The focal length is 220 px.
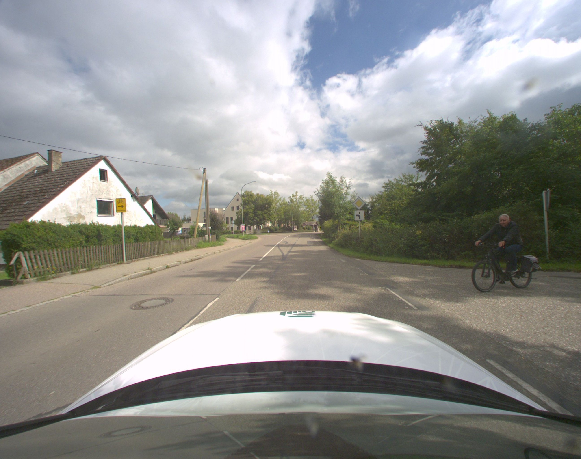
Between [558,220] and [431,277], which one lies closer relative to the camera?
[431,277]

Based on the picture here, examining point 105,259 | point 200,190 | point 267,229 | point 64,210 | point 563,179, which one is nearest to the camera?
point 105,259

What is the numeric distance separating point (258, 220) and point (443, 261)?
154 ft

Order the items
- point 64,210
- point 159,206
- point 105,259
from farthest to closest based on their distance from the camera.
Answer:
point 159,206, point 64,210, point 105,259

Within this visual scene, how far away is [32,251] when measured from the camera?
790 cm

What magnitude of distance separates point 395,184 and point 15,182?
33.1 meters

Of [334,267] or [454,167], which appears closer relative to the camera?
[334,267]

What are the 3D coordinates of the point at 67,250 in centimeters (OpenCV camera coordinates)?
(-783, 76, 750)

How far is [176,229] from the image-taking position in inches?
1278

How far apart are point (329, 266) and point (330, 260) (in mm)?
1681

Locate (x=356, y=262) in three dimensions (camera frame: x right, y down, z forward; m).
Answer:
(2.78, 1.51, 9.69)

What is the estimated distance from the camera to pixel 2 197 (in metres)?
15.2

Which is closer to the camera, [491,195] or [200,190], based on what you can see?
[491,195]

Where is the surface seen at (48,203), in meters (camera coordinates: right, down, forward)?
(-14.60, -1.47, 12.90)

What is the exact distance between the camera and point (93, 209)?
49.5 ft

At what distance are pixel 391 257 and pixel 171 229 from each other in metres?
31.4

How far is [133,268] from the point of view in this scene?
8441mm

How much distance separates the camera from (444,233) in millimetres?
9786

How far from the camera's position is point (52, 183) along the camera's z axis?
47.9ft

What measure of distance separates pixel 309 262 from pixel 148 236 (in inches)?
406

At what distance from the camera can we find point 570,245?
7.90 meters

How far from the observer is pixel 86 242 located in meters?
9.59

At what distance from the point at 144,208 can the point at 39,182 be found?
249 inches
